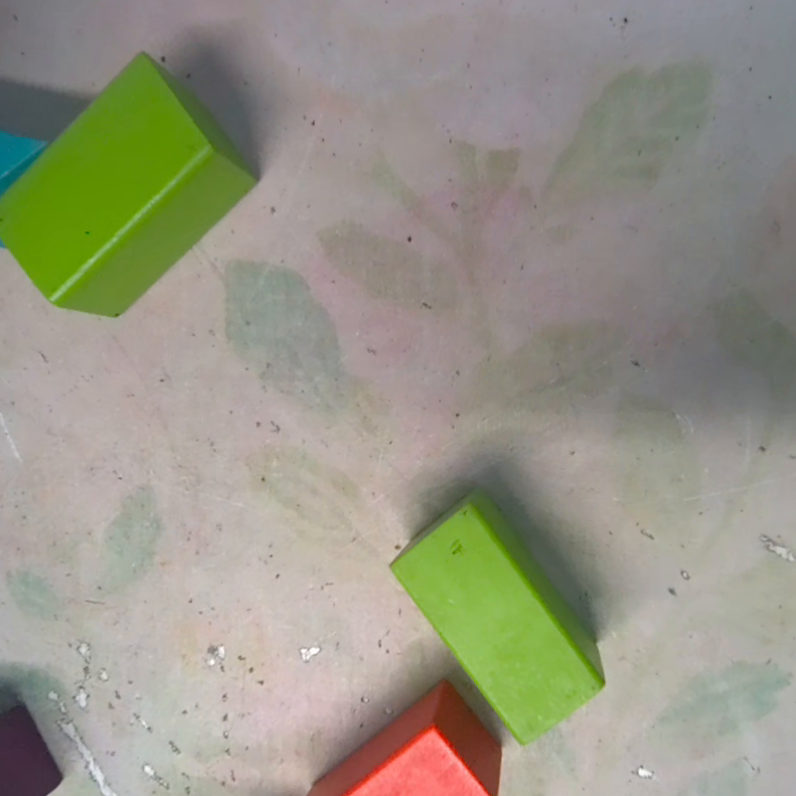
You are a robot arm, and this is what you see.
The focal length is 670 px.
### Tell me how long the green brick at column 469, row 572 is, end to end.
6.2 centimeters

